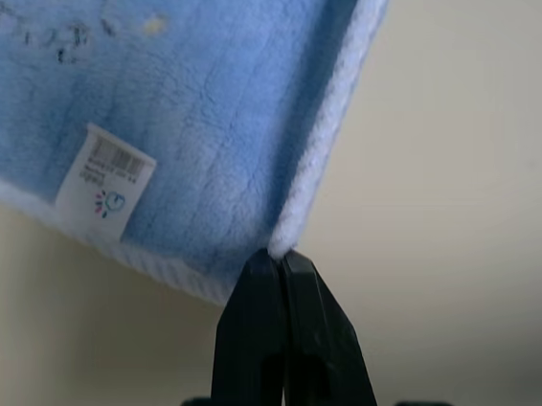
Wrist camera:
Input: What width must the gripper clear to close on the white tag in centimetres? Return JSON.
Output: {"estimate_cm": 2.2}
Input: Along the viewing direction, how far away is the white tag in centimetres? Return JSON.
Output: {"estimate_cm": 11.5}
